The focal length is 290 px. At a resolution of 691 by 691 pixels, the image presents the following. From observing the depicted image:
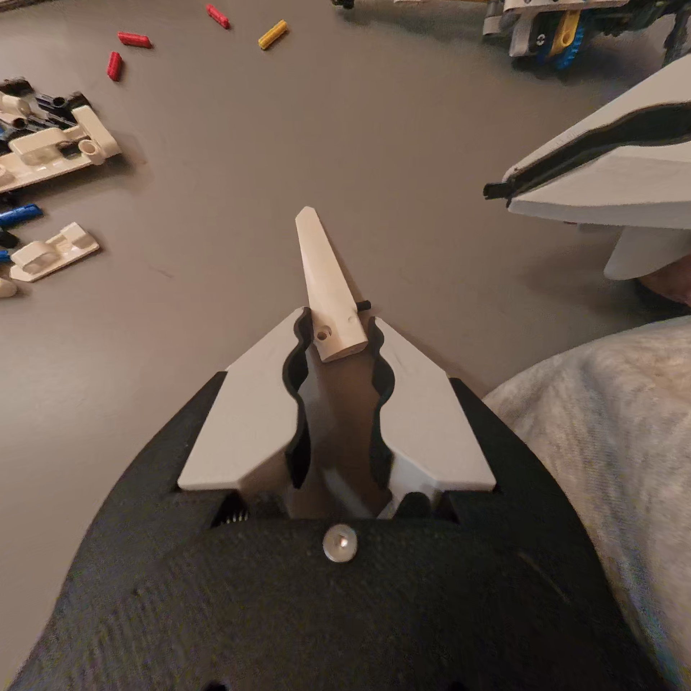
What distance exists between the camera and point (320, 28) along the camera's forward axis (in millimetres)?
187

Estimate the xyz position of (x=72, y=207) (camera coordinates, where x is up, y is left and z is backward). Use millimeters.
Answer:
(70, 139, -147)

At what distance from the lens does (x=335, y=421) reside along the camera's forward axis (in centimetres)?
14.6

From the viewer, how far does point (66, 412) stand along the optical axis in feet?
0.428

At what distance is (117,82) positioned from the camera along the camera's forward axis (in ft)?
0.532

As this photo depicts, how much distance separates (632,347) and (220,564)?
0.485ft

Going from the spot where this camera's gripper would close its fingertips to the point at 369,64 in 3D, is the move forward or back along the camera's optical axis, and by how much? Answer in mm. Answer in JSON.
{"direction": "forward", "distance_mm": 35}

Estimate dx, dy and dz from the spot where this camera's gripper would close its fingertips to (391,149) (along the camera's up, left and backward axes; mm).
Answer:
(106, -28, -26)

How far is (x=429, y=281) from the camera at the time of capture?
167 mm

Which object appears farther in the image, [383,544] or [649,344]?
[649,344]

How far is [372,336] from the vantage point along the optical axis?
0.130 meters

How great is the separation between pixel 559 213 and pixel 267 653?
12.8 cm

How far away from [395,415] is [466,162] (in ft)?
0.598

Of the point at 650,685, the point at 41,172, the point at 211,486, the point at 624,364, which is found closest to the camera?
the point at 650,685

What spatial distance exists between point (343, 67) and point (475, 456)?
236mm

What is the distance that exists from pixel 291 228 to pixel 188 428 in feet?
0.401

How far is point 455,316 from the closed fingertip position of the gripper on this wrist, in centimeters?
6.4

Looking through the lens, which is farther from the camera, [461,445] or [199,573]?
[461,445]

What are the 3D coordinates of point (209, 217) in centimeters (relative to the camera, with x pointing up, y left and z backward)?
(6.9, 7.3, -15.6)

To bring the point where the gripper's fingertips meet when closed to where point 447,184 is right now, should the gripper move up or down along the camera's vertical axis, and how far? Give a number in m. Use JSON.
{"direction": "up", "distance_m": 0.086}

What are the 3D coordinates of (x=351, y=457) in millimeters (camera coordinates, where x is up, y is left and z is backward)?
(-55, -3, -143)

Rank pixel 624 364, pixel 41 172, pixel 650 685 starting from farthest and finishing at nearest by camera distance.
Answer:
pixel 41 172 → pixel 624 364 → pixel 650 685

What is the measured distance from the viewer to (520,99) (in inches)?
7.83

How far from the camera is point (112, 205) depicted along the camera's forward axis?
15.0 cm

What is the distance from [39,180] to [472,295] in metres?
0.228

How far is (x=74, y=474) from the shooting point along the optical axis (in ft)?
0.415

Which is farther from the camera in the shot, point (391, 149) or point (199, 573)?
point (391, 149)
